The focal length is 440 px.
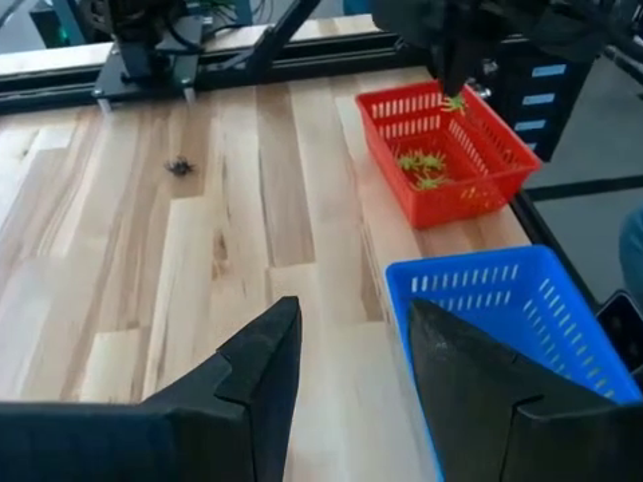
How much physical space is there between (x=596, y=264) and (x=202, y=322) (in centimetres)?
143.7

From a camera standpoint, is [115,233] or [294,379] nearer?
[294,379]

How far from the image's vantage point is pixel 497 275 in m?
0.30

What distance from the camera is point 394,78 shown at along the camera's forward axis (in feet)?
1.86

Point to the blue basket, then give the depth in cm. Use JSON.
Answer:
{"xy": [519, 322], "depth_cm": 31.5}

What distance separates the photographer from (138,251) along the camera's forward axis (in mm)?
388

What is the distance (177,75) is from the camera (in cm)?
55.3

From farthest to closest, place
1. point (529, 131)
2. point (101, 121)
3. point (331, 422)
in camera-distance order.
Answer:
point (529, 131)
point (101, 121)
point (331, 422)

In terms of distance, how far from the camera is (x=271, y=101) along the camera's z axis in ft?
1.79

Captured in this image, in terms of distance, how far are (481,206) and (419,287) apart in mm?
122

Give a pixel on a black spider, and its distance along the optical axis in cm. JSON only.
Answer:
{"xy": [178, 166], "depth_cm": 46.0}

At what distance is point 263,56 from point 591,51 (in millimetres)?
408

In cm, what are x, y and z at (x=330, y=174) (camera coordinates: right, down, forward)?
(0.9, -6.8, 44.5)

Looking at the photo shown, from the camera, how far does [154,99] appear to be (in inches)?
22.04

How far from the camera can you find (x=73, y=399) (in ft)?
0.98

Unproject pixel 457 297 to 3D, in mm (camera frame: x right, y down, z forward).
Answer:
(98, 41, 313)

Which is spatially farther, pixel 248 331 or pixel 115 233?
pixel 115 233

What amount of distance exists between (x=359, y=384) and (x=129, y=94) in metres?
0.46

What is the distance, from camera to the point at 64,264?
381 millimetres
